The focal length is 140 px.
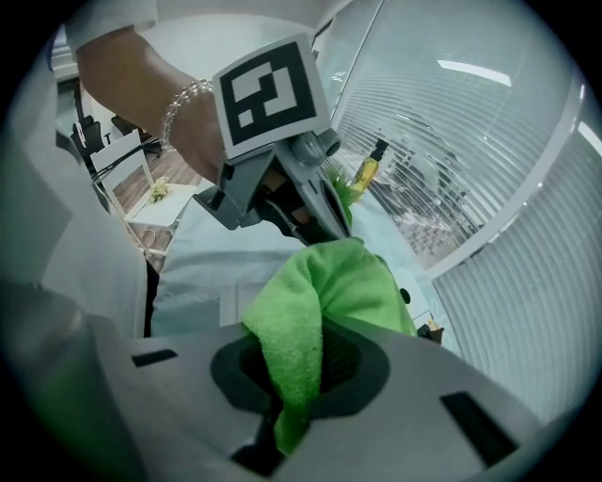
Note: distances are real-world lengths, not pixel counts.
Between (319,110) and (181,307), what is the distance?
0.245m

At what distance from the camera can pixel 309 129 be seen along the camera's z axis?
0.197 feet

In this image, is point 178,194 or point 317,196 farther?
point 178,194

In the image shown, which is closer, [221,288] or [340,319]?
[340,319]

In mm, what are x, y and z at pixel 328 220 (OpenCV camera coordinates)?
(20, -16, 111)

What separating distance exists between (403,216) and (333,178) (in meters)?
0.554

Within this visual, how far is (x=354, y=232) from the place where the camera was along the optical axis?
1.128 ft

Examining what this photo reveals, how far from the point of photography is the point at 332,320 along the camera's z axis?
0.087 m

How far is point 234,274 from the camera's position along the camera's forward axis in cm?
19.8

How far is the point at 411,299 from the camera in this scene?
0.520 feet

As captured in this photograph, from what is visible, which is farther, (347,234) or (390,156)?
(390,156)

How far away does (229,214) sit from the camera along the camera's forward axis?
131 millimetres

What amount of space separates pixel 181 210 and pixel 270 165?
0.928m

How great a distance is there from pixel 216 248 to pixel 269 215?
0.136 meters

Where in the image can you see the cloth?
[330, 281]

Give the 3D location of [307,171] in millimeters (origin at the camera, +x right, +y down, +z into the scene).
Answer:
(3, -50, 97)

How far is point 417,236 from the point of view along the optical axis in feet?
2.394

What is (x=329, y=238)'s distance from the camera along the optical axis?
0.115 m
